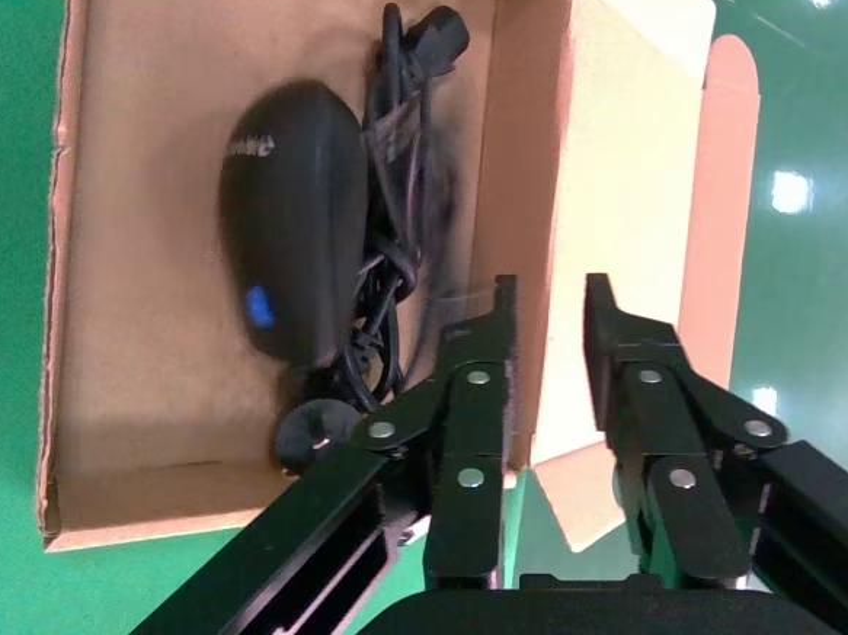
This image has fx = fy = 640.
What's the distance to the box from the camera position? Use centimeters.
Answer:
approx. 23.5 cm
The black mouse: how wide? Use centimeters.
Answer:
approx. 4.9 cm
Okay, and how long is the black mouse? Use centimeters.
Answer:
approx. 9.7 cm
